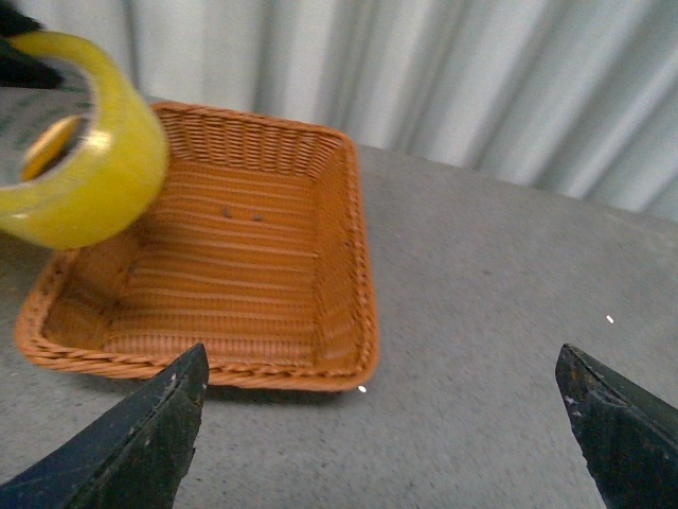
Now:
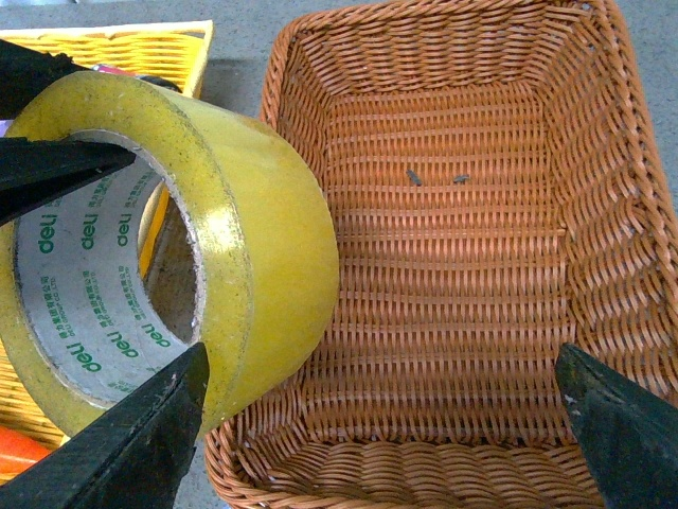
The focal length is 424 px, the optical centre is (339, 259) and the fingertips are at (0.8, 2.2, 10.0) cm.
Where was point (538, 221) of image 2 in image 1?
[303, 248]
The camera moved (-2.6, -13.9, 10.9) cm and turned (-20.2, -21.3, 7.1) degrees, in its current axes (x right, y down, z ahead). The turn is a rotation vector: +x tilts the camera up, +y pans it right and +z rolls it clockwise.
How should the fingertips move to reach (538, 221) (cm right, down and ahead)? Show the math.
Same point in image 1: (303, 248)
Lens distortion: small
Corrected for the turn = (303, 248) rotated by (20.2, 21.3, -7.1) degrees = (457, 80)
Parallax in y = 80 − 221 = -141 px
Pixels from centre = 80 − 259 = -179 px
Depth = (focal length × move down − pixels from centre × move ahead) ÷ parallax = (424 × (-13.9) − (-179) × 10.9) ÷ (-141) = (-5893.6 − (-1951.1)) ÷ (-141) = -3942.5 ÷ (-141) = 28.0 cm
Right of the camera = (x − centre x) × depth ÷ focal length = (538 − 339) × 28.0 ÷ 424 = 13.1 cm
Down from the camera = (y − centre y) × depth ÷ focal length = (221 − 259) × 28.0 ÷ 424 = -2.5 cm
From the fingertips = (right, down, depth) − fingertips = (13.1, -2.5, 28.0) − (0.8, 2.2, 10.0) = (12.3, -4.7, 18.0) cm
Between the fingers? no
